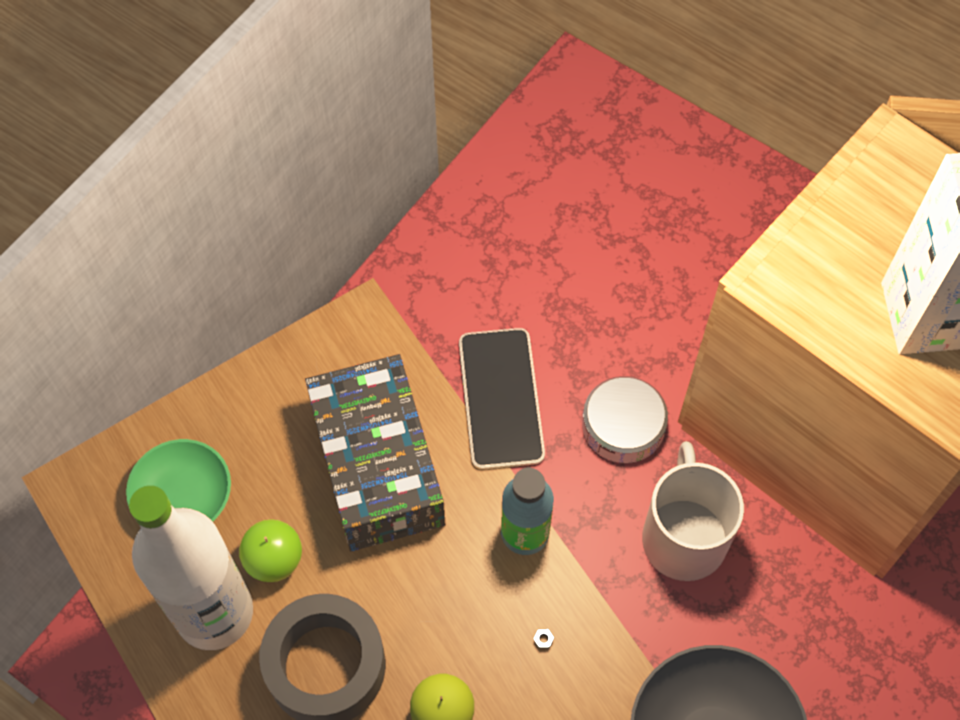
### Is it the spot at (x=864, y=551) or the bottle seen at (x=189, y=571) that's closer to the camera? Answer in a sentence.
Of the spot at (x=864, y=551) and the bottle seen at (x=189, y=571), the lower depth value goes to the bottle seen at (x=189, y=571).

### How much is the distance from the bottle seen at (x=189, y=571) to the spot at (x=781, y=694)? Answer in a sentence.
The vector from the bottle seen at (x=189, y=571) to the spot at (x=781, y=694) has a length of 0.6 m.

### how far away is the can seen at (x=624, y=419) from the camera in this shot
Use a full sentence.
The distance from the camera to the can seen at (x=624, y=419) comes out to 1.4 m.

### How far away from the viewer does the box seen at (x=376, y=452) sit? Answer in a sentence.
From where the picture was taken, the box seen at (x=376, y=452) is about 1.4 m away.

